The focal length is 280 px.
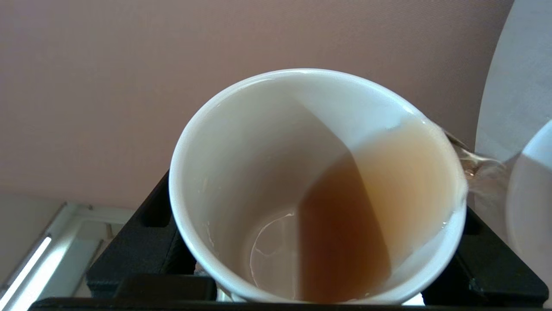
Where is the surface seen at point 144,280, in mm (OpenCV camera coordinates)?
(-30, 28, 65)

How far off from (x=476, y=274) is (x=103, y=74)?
13.80 inches

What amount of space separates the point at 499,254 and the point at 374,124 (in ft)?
0.18

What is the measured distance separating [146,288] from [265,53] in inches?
10.21

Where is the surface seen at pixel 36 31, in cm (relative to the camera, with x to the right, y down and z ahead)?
(-23.1, -12.3, 27.1)

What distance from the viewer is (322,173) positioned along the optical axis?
0.14 m

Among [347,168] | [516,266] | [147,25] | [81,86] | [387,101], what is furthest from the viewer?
[81,86]

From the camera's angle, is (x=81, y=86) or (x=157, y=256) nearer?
(x=157, y=256)

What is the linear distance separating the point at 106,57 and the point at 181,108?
88 mm

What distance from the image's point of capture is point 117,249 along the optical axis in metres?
0.07

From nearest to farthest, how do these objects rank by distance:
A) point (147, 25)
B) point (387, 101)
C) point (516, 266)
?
point (516, 266), point (387, 101), point (147, 25)

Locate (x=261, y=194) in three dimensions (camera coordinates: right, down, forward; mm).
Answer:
(-7, 19, 145)

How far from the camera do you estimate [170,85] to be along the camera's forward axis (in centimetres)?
30.4

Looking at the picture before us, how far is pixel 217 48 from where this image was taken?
27.8 cm

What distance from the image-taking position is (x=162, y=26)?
0.26 metres

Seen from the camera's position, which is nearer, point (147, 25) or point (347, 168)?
point (347, 168)

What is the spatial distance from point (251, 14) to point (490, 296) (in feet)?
0.87

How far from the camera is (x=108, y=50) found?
27.8 centimetres

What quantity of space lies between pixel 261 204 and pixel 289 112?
5.7 cm

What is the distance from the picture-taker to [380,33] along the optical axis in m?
0.28

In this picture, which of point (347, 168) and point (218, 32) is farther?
point (218, 32)

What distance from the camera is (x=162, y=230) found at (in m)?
0.08

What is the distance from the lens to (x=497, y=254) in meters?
0.08
